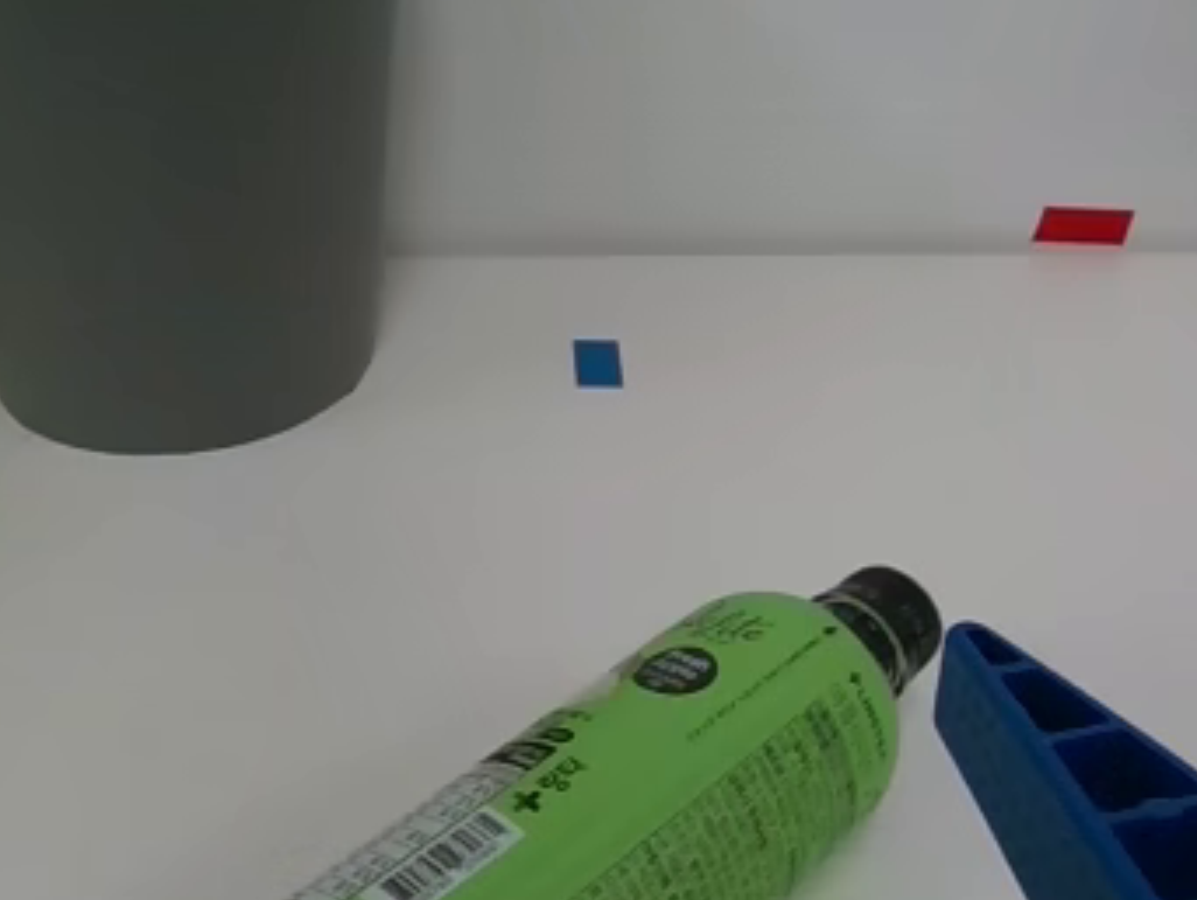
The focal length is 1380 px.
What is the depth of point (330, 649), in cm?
41.5
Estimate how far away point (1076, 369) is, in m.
0.56
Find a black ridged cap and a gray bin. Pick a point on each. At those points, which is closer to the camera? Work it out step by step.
Black ridged cap: at (894, 618), depth ≈ 35.8 cm
Gray bin: at (145, 75), depth ≈ 43.2 cm
Comparison: 35.8 < 43.2
Closer to the camera: black ridged cap
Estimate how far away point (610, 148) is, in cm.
64.5
